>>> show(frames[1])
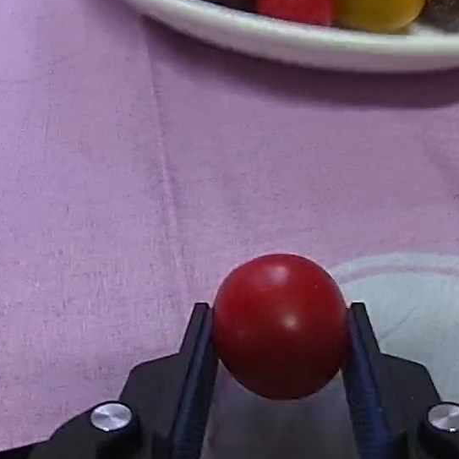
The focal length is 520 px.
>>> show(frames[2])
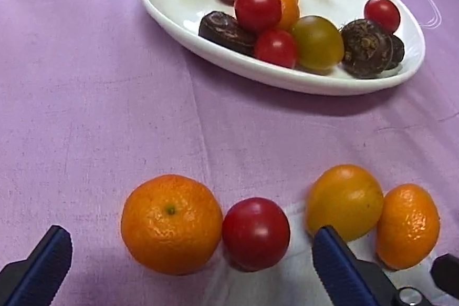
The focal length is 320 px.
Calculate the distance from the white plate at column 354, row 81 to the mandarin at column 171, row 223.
0.130 m.
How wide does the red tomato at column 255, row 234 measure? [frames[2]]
0.030 m.
